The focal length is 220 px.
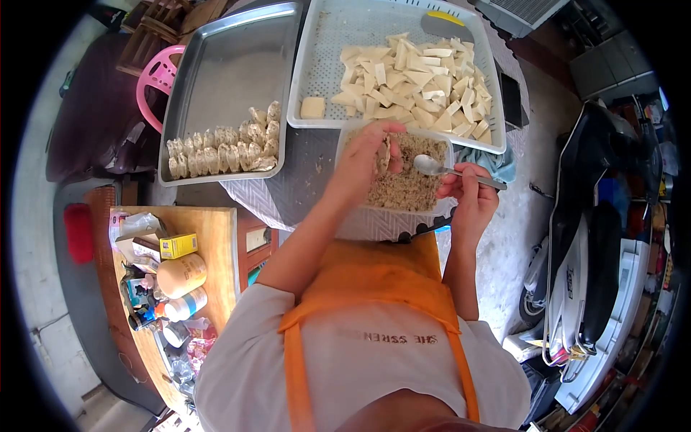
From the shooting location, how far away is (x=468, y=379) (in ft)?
0.525

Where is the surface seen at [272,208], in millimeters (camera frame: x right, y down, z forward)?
(-159, -38, 432)

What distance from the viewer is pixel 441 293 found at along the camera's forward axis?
0.915ft

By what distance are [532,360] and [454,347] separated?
5.188 feet

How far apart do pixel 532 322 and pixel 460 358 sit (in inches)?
50.12

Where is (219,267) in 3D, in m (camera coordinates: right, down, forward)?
(-0.394, 0.120, 0.577)

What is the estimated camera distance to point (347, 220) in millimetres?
440

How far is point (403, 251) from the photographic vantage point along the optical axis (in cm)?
43.8

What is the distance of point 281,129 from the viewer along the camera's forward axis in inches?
14.56

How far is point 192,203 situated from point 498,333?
2.280 m

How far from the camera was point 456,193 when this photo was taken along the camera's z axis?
31.1cm

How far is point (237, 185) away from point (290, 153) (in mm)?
135

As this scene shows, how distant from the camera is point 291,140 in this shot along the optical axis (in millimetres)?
417

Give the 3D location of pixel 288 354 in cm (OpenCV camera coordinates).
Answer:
(-5.7, 11.8, 17.5)

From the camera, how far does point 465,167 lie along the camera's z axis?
0.865 feet

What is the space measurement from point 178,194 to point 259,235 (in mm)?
790

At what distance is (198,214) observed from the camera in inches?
22.30

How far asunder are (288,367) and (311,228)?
0.578 ft
